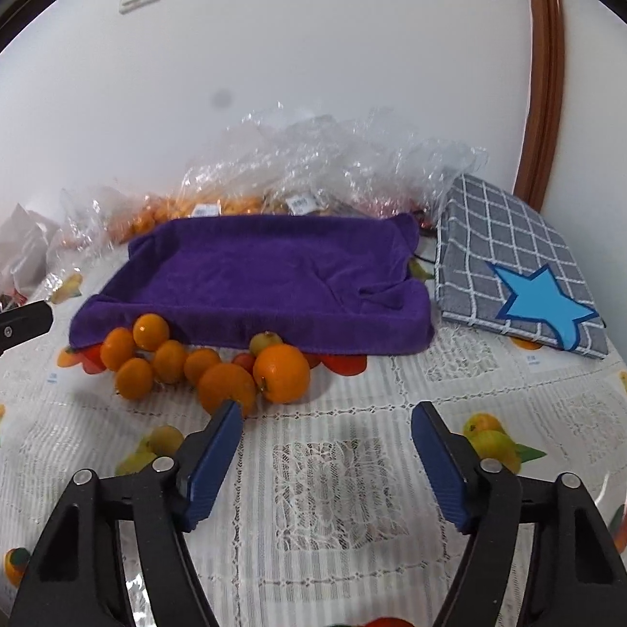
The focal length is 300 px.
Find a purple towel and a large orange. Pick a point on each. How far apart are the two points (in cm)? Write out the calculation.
Purple towel: pixel (330, 284), depth ≈ 31.2 cm
Large orange: pixel (282, 371), depth ≈ 19.7 cm
Gap in the image plane ≈ 8.2 cm
Depth gap = 31.2 - 19.7 = 11.5 cm
Total distance = sqrt(gap in the image plane^2 + depth gap^2) = sqrt(8.2^2 + 11.5^2) = 14.1 cm
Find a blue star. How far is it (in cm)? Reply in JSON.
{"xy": [537, 299], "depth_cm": 28.7}
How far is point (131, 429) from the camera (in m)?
0.185
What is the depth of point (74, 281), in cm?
32.5
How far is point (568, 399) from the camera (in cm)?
21.1
